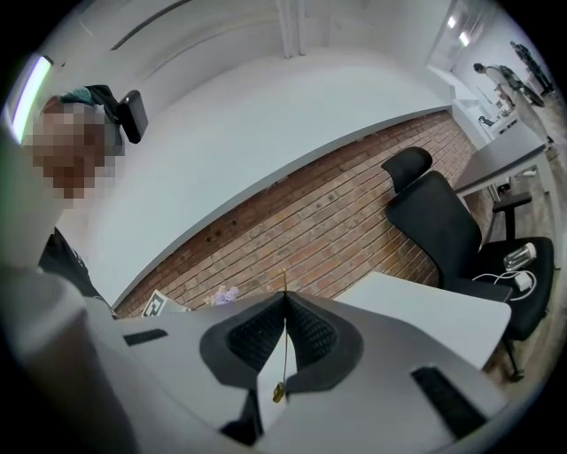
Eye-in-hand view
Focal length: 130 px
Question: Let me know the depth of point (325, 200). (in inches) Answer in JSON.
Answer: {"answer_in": 28}

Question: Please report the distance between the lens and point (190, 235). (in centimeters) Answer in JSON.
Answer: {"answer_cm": 69}

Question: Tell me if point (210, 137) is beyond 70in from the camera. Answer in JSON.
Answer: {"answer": false}

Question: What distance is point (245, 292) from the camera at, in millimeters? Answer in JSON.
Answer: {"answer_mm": 676}

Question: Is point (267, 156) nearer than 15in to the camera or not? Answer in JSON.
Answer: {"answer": false}

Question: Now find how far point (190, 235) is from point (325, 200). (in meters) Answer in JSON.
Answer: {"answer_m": 0.79}

